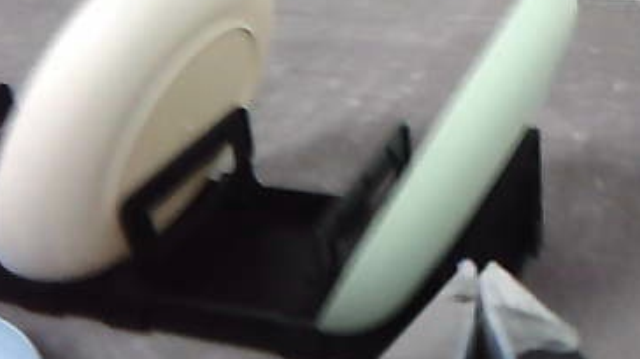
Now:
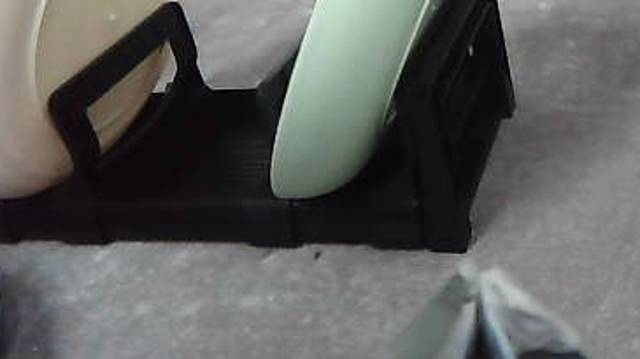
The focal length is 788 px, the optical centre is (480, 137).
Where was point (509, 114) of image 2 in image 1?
[536, 254]
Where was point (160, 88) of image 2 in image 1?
[215, 176]
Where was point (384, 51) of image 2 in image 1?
[443, 234]
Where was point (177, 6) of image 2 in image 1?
[244, 111]
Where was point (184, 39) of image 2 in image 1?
[245, 139]
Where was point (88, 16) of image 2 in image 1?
[168, 127]
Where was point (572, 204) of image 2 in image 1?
out of view
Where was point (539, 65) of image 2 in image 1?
[568, 203]
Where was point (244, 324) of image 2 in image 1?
out of view
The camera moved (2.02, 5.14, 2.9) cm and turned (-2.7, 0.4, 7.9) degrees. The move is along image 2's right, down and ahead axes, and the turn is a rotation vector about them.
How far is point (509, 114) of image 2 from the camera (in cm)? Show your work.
Same point in image 1: (536, 254)
Lens distortion: small
Without the rotation = (536, 254) rotated by (2.7, -0.4, -7.9) degrees = (543, 208)
Disparity in y = 208 - 114 = 94 px
Pixels from centre = 208 - 137 = 71 px
Depth = (focal length * move down - pixels from centre * move ahead) / disparity = (788 * 5.14 - 71 * 2.9) / 94 = (4050.32 - 205.9) / 94 = 3844.42 / 94 = 40.9 cm
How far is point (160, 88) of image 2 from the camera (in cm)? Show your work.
Same point in image 1: (215, 176)
Lens distortion: small
Without the rotation = (215, 176) rotated by (2.7, -0.4, -7.9) degrees = (215, 175)
Disparity in y = 175 - 88 = 87 px
Pixels from centre = 175 - 137 = 38 px
Depth = (focal length * move down - pixels from centre * move ahead) / disparity = (788 * 5.14 - 38 * 2.9) / 87 = (4050.32 - 110.2) / 87 = 3940.12 / 87 = 45.3 cm
